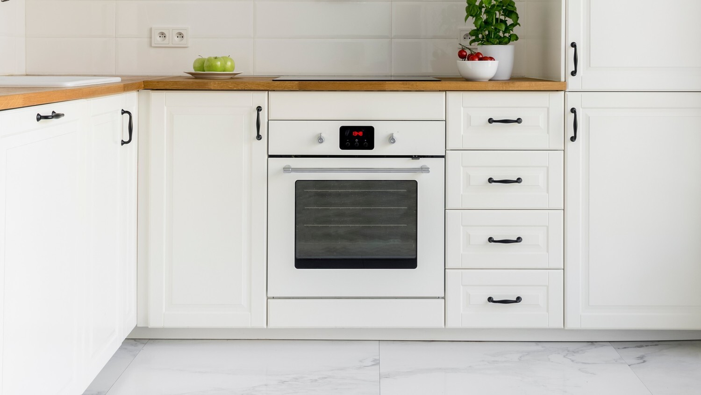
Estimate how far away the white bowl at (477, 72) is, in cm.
220.5
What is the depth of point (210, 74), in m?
2.395
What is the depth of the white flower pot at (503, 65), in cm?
236.3
